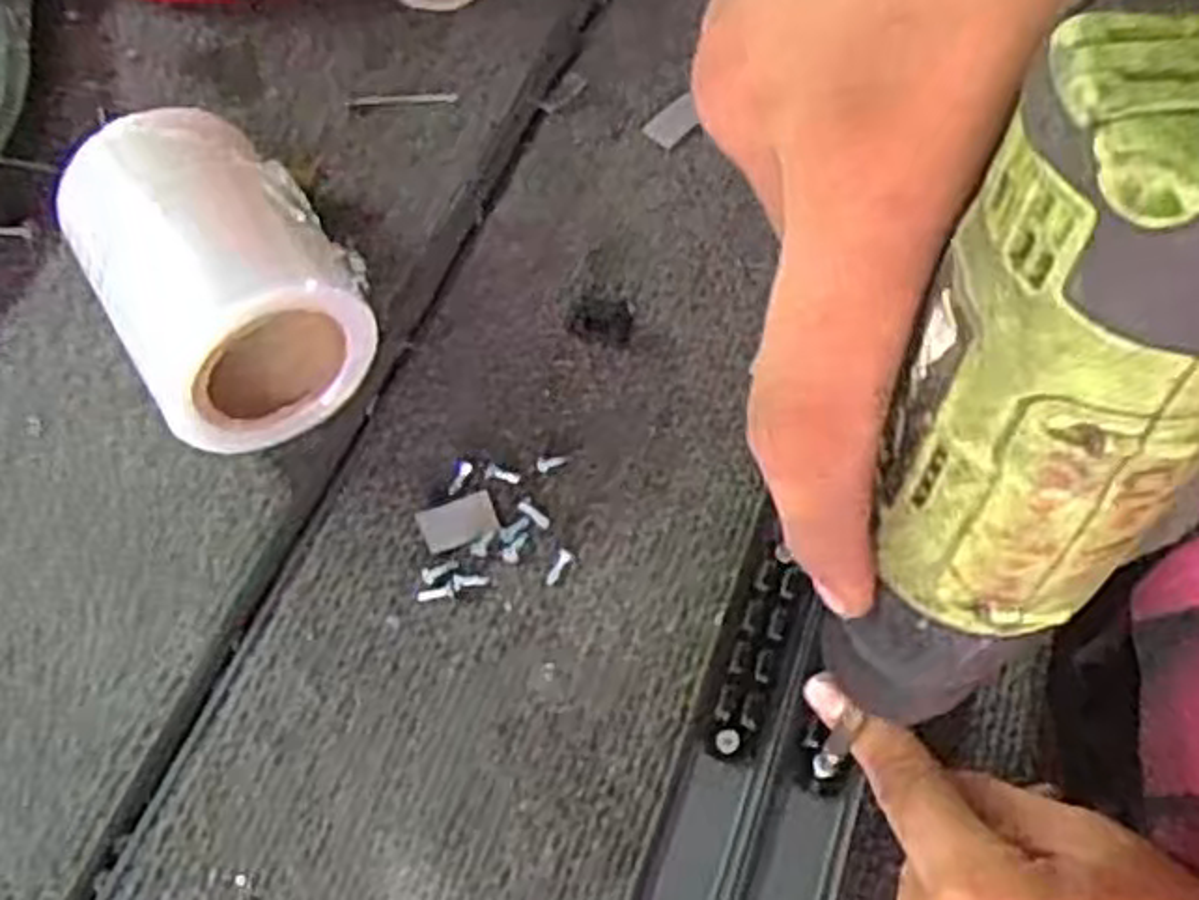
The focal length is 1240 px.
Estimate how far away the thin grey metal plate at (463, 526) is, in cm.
44.0
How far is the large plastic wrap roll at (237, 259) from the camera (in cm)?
44.5
